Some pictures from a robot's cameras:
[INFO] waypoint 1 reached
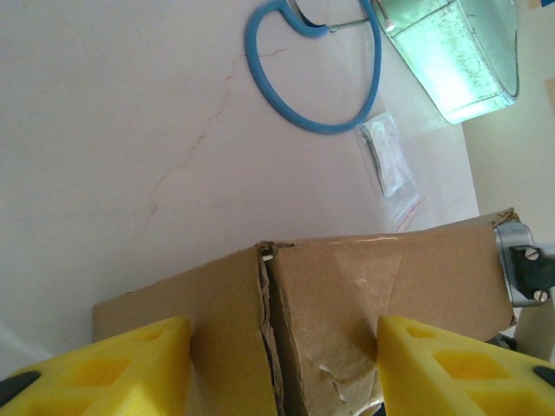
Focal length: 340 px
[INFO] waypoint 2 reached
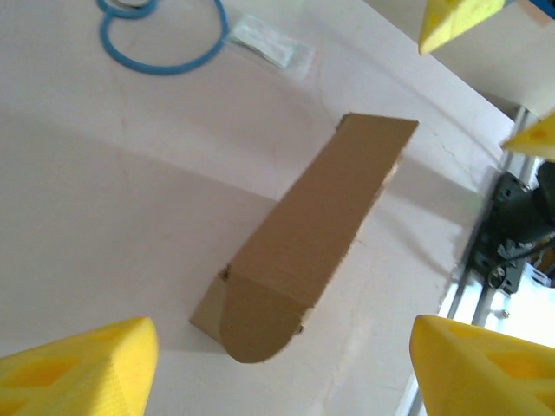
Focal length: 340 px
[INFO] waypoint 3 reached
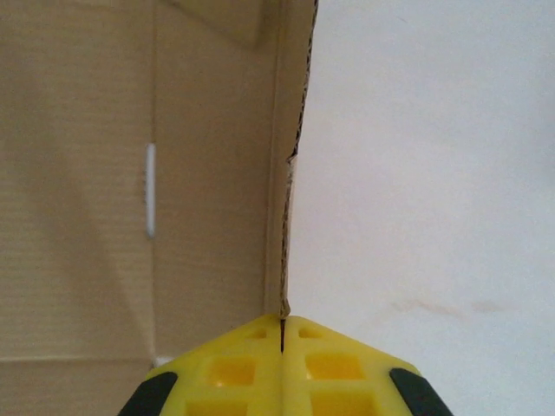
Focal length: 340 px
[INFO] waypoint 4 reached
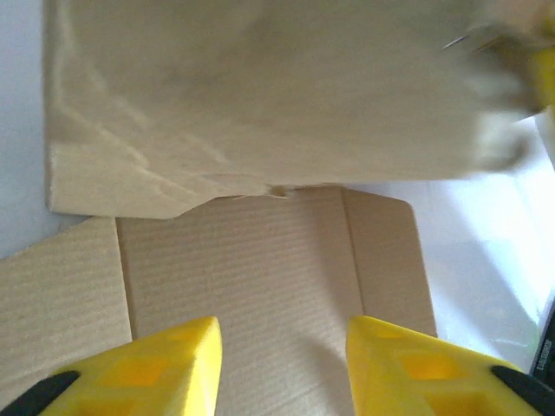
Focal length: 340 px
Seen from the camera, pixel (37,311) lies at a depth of 13 centimeters.
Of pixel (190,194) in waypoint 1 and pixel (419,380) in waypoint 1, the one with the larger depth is pixel (190,194) in waypoint 1.
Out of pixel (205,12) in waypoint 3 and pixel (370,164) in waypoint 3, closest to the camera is pixel (205,12) in waypoint 3.
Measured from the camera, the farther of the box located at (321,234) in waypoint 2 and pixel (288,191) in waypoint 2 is pixel (288,191) in waypoint 2.
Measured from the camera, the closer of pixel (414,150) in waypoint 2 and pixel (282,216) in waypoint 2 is pixel (282,216) in waypoint 2.
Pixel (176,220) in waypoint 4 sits 16 centimeters from the camera.
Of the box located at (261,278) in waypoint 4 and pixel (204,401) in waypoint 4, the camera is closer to pixel (204,401) in waypoint 4.
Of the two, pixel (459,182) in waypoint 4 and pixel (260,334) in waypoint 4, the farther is pixel (459,182) in waypoint 4.
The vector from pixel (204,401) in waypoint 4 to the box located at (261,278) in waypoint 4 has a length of 11 centimeters.
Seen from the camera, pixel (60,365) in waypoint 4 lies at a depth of 13 centimeters.
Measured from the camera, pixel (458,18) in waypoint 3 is 15 centimeters away.
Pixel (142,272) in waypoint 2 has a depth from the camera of 30 centimeters.
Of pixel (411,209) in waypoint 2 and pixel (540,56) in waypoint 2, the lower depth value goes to pixel (411,209) in waypoint 2.
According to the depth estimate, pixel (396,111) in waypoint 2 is 51 centimeters from the camera.
